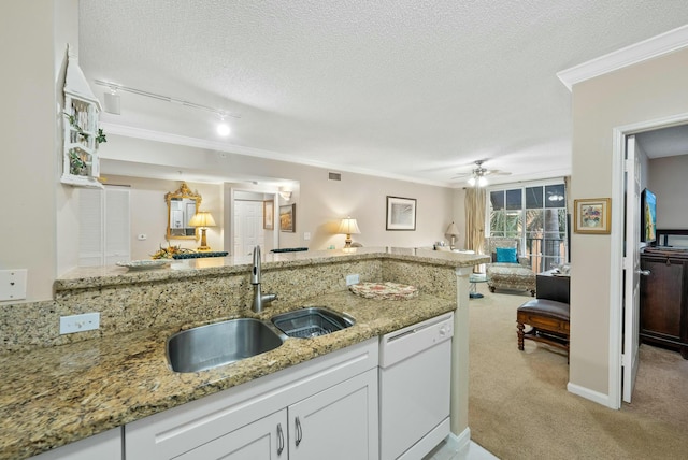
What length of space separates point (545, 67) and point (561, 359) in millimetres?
2740

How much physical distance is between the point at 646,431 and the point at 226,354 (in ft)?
8.93

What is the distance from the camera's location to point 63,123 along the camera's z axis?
1107 millimetres

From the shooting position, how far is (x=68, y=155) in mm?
1103

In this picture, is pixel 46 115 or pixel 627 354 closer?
pixel 46 115

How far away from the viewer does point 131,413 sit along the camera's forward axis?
712mm

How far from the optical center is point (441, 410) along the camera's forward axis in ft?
5.48

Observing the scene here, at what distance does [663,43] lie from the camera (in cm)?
175

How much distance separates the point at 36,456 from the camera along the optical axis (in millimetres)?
627

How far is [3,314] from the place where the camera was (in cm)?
98

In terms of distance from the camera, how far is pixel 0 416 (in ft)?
2.16

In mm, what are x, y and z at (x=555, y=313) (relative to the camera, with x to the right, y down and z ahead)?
(2134, 842, 2805)

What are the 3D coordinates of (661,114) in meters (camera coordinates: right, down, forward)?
(2.09, -0.76, 1.83)

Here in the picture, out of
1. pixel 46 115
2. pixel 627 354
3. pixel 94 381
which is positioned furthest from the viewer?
pixel 627 354

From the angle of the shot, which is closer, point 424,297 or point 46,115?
point 46,115

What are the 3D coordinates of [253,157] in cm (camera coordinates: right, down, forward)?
(-139, -111, 424)

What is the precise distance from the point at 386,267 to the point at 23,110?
6.59ft

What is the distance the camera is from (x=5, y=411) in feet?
2.24

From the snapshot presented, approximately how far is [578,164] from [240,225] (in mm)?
6026

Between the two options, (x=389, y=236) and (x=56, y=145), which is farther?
(x=389, y=236)

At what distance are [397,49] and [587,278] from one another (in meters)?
2.21

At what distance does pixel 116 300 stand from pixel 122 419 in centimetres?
65

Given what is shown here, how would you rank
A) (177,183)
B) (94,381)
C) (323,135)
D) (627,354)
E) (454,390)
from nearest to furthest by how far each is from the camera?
(94,381)
(454,390)
(627,354)
(323,135)
(177,183)
